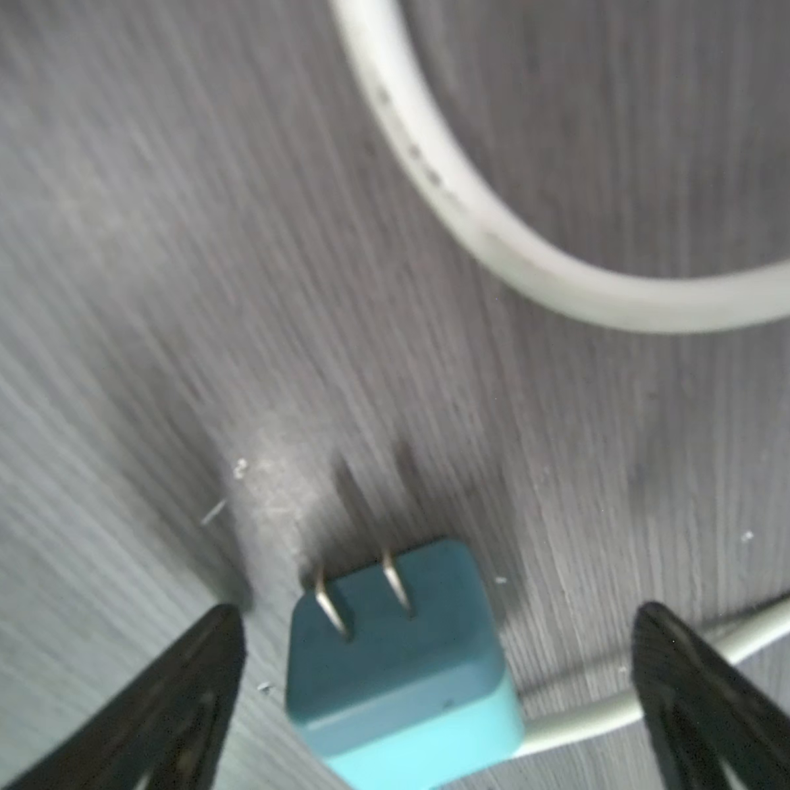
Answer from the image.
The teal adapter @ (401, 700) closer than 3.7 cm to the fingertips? yep
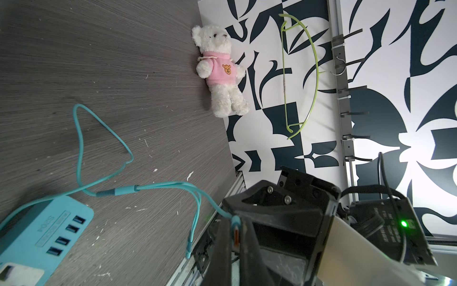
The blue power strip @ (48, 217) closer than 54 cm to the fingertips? yep
